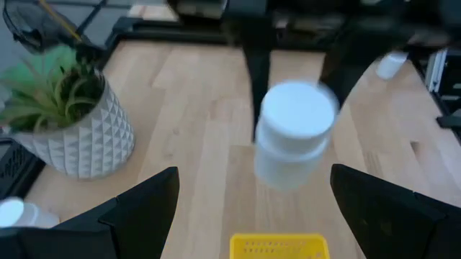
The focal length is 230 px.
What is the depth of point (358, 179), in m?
0.09
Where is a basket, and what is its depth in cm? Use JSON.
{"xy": [252, 245], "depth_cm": 28.5}
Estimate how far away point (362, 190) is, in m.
0.08
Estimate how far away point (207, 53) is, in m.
0.57
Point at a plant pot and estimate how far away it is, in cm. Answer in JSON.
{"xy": [85, 150], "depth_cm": 30.7}
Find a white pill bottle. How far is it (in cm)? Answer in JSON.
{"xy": [298, 114], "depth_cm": 10.8}
